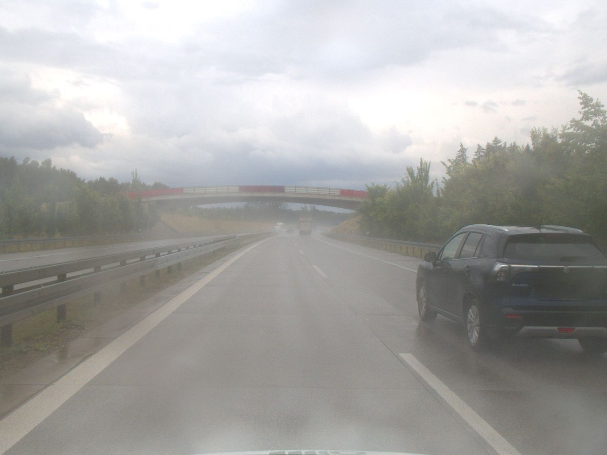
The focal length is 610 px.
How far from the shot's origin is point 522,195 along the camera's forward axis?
96.6 feet

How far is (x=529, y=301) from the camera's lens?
19.4ft

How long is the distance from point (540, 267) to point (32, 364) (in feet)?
17.8

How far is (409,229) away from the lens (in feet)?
176

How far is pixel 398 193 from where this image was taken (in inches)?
2315

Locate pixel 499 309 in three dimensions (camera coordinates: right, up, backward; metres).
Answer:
(1.88, -0.75, -5.94)

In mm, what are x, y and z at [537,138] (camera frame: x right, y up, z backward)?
(10826, 3904, -28680)

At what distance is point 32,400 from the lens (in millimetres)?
5165

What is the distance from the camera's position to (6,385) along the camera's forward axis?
18.9 ft

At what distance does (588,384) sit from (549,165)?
22.8 metres

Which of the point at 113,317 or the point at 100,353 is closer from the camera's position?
the point at 100,353

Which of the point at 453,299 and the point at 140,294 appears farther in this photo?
the point at 140,294

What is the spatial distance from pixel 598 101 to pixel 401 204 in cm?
3696

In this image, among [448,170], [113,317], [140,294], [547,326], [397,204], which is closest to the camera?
[547,326]

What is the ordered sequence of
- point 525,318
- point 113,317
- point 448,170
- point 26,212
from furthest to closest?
point 26,212, point 448,170, point 113,317, point 525,318

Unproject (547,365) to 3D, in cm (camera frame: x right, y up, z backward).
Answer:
(225, -121, -572)

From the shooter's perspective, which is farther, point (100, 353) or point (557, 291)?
point (100, 353)

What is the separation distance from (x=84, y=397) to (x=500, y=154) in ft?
103

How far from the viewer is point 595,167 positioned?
72.7 ft

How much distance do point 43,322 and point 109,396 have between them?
16.4ft

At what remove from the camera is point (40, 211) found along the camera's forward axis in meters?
48.3

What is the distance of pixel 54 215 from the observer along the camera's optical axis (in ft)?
167

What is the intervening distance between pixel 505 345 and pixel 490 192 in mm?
28915
